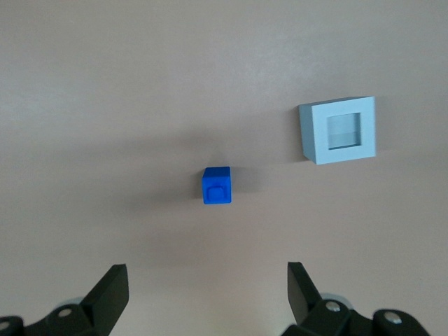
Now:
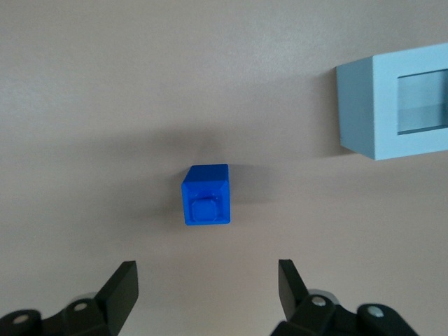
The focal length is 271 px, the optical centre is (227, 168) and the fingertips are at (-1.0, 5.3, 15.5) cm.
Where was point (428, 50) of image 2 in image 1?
[343, 103]
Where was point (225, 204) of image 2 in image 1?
[228, 191]
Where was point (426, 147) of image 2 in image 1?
[346, 157]
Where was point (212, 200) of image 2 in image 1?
[221, 188]
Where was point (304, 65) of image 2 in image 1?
[278, 104]
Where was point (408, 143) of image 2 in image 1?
[335, 155]
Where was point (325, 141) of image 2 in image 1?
[292, 152]
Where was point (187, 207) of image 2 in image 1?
[205, 192]
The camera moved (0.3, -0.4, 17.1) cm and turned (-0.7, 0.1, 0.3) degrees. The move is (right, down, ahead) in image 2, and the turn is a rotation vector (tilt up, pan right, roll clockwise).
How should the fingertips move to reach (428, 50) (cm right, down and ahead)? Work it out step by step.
Match in image 1: (343, 103)
Lens distortion: small
Corrected for the turn = (343, 103) rotated by (0.7, -0.1, -0.3) degrees = (342, 99)
Parallax in x = 342 − 428 = -86 px
Pixels from centre = 342 − 227 = 115 px
Depth = (focal length × move right − pixels from centre × move ahead) / parallax = (271 × 0.3 − 115 × 17.1) / (-86) = (81.3 − 1966.5) / (-86) = -1885.2 / (-86) = 21.9 cm
Right of the camera ≈ 16.5 cm
Down from the camera ≈ -9.7 cm
From the fingertips = (right, down, depth) − fingertips = (16.5, -9.7, 21.9) − (-1.0, 5.3, 15.5) = (17.5, -15.0, 6.4) cm
Between the fingers? no
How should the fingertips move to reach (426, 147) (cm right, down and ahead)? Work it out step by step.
Match in image 1: (346, 157)
Lens distortion: small
Corrected for the turn = (346, 157) rotated by (0.7, -0.1, -0.3) degrees = (345, 153)
Parallax in x = 345 − 426 = -81 px
Pixels from centre = 345 − 227 = 118 px
Depth = (focal length × move right − pixels from centre × move ahead) / parallax = (271 × 0.3 − 118 × 17.1) / (-81) = (81.3 − 2017.8) / (-81) = -1936.5 / (-81) = 23.9 cm
Right of the camera ≈ 17.8 cm
Down from the camera ≈ -1.9 cm
From the fingertips = (right, down, depth) − fingertips = (17.8, -1.9, 23.9) − (-1.0, 5.3, 15.5) = (18.8, -7.2, 8.4) cm
Between the fingers? no
